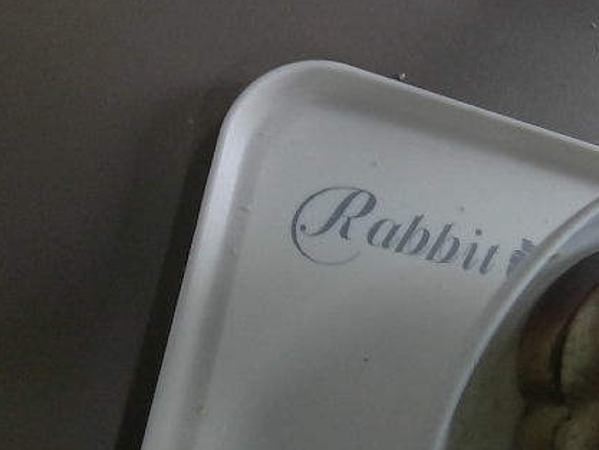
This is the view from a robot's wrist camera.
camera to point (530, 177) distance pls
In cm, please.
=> ~24.7 cm
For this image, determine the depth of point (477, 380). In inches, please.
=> ~6.4 in
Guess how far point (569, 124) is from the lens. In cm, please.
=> ~25.7 cm
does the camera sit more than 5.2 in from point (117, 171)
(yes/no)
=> Yes
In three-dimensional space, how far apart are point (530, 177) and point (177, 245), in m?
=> ~0.132 m
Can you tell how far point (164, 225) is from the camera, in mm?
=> ~214 mm
